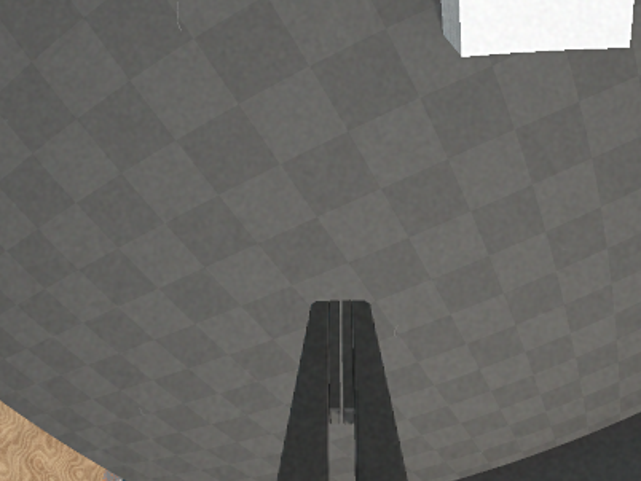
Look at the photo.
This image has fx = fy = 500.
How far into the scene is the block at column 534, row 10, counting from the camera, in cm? 17.0 cm
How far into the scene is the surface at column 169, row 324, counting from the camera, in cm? 33.1 cm
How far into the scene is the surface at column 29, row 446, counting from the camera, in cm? 104.5 cm
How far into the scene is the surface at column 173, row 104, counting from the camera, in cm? 22.9 cm
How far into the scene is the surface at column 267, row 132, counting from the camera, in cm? 24.1 cm
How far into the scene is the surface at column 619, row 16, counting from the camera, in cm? 16.8 cm
